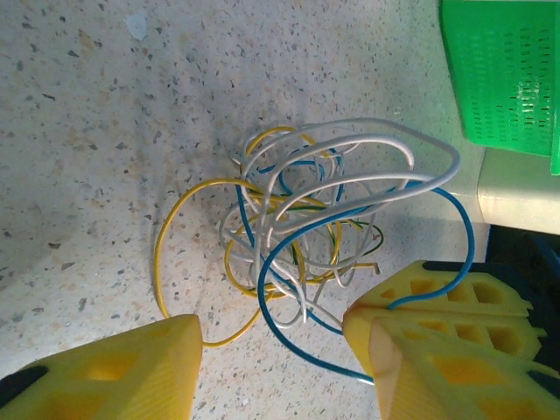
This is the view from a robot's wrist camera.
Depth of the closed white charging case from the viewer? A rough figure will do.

I can't tell, because I don't see any closed white charging case.

Is a green basket in the frame?

Yes.

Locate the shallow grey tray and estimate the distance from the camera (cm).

I don't see any shallow grey tray in this image.

